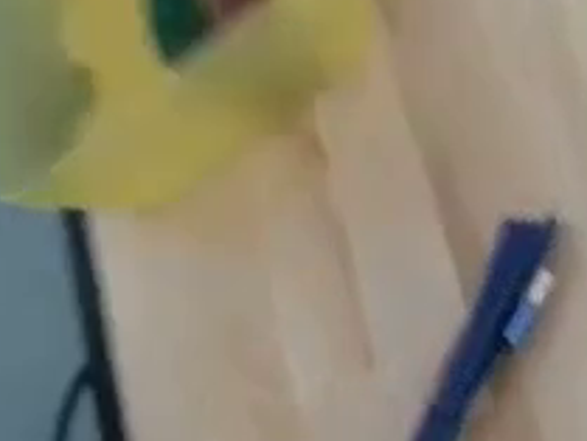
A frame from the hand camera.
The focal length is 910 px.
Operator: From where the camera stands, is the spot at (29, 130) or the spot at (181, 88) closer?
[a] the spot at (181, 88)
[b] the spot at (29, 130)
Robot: a
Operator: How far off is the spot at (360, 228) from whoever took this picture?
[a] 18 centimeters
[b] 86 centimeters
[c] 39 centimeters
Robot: c
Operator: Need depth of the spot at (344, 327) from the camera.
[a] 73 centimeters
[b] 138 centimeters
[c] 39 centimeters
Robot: c
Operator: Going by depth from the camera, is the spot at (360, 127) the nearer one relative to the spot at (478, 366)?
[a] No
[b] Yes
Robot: a
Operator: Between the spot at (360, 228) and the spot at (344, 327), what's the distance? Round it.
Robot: 4 centimeters.
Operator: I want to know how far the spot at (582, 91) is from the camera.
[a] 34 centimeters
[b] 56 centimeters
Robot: a
